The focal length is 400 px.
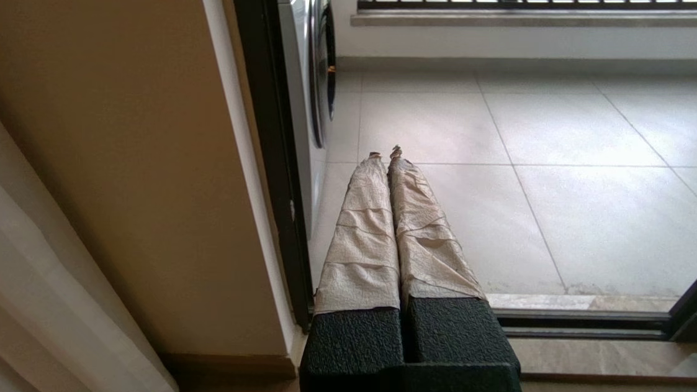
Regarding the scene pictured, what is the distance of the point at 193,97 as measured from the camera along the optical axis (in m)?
0.363

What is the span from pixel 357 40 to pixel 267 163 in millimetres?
1988

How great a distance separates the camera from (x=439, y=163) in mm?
1759

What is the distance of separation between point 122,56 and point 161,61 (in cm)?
2.9

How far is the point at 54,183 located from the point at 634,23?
9.000ft

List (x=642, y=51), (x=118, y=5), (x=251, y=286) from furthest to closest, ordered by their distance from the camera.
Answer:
(x=642, y=51)
(x=251, y=286)
(x=118, y=5)

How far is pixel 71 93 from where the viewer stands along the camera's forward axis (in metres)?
0.336

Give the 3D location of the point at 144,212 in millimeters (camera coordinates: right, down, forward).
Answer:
(-219, 17, 431)

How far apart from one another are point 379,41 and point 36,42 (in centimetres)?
218.3

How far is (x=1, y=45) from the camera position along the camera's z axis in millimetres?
304

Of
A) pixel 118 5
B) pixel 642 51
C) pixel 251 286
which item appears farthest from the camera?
pixel 642 51

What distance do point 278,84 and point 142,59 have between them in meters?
0.155

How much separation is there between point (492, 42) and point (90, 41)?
235.7 centimetres

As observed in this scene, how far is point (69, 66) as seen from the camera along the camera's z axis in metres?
0.322

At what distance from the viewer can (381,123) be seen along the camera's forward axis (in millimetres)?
2063

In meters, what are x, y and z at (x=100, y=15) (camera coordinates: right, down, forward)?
(-0.189, -0.138, 0.304)

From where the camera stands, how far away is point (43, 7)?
0.962ft

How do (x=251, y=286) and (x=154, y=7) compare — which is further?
(x=251, y=286)

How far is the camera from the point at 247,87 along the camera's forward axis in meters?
0.438

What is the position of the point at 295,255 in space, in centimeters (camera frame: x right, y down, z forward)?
(-8.5, 9.5, 65.2)

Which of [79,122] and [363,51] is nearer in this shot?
[79,122]

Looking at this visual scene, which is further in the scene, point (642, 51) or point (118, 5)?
point (642, 51)

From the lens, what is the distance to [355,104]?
2.198 metres
